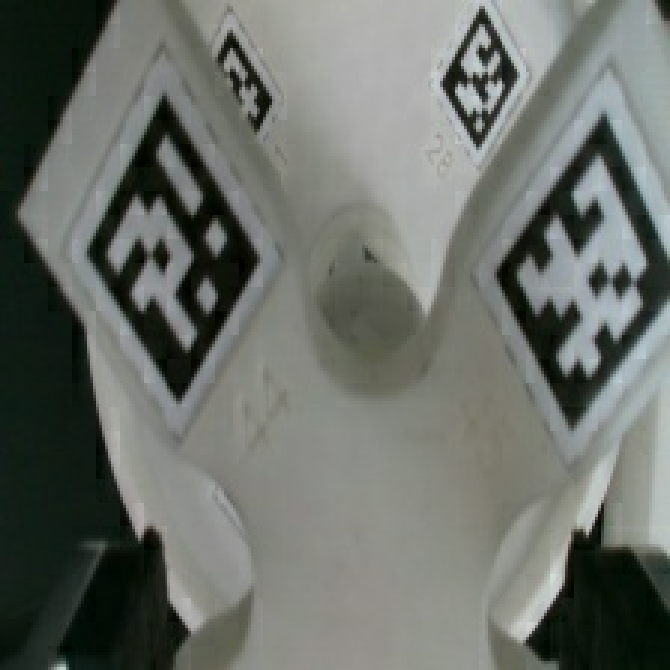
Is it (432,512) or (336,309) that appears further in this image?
(336,309)

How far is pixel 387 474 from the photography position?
80 mm

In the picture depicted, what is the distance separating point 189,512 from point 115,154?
0.14 m

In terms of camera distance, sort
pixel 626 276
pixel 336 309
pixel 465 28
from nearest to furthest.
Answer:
pixel 626 276 < pixel 336 309 < pixel 465 28

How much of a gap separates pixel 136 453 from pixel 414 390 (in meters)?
0.14

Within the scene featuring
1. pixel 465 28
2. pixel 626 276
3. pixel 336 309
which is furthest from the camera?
pixel 465 28

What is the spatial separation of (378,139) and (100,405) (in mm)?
119

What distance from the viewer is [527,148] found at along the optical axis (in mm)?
69

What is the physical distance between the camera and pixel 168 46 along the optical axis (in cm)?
7.1

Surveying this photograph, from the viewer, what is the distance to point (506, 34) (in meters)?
0.17

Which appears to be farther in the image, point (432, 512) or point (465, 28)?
point (465, 28)

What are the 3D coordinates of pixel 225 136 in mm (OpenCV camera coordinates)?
(-17, -17, 72)

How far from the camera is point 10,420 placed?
200 mm

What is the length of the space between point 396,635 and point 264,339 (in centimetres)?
3.8

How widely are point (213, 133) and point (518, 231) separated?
0.153 ft

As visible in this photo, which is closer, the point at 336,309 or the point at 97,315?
the point at 97,315

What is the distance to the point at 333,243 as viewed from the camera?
0.17 meters

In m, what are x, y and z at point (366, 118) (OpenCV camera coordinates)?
(0.010, -0.044, 0.174)

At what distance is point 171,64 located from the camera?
0.07 metres

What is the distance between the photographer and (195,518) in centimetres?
19.9

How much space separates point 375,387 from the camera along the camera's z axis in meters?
0.08

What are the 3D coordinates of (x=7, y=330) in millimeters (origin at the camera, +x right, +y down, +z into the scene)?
(-136, 0, 193)

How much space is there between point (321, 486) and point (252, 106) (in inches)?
4.55
